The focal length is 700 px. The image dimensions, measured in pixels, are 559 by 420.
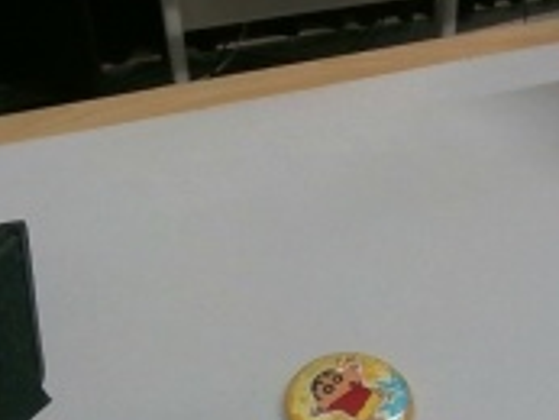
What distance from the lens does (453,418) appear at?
0.24 metres

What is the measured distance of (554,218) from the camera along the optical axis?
0.33 metres

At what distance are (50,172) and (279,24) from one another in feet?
6.46

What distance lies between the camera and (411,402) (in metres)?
0.24

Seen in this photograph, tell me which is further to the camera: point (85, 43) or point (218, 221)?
point (85, 43)

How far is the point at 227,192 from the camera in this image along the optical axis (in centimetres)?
37.6

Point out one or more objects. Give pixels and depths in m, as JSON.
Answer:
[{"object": "badge", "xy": [350, 405], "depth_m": 0.239}]

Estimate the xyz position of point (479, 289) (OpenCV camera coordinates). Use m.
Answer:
(0.085, 0.034, 0.292)

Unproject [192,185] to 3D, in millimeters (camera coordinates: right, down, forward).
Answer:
(-47, -13, 385)

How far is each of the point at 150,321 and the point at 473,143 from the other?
0.707 ft

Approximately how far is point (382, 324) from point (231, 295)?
0.220ft

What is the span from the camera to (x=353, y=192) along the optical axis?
1.200ft

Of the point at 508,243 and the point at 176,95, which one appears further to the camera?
the point at 176,95

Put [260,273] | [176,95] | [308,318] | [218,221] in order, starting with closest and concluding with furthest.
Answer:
[308,318] → [260,273] → [218,221] → [176,95]

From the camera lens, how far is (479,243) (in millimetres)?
319

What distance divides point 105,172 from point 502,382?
253mm

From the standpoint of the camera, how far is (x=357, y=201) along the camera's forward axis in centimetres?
35.9

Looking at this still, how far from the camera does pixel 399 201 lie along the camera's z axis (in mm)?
356
